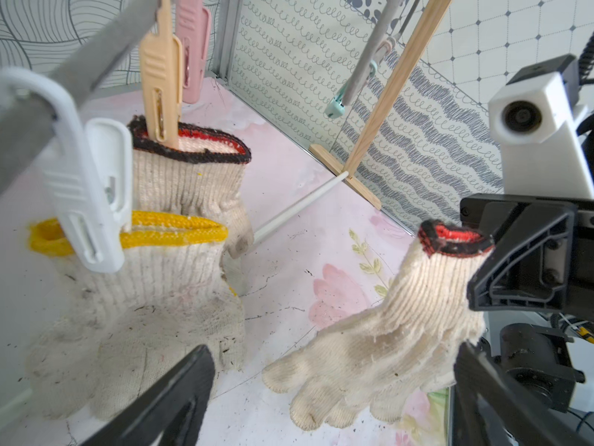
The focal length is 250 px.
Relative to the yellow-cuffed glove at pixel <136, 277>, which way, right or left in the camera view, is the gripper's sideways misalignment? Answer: Right.
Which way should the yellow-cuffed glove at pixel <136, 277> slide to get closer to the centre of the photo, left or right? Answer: Right.
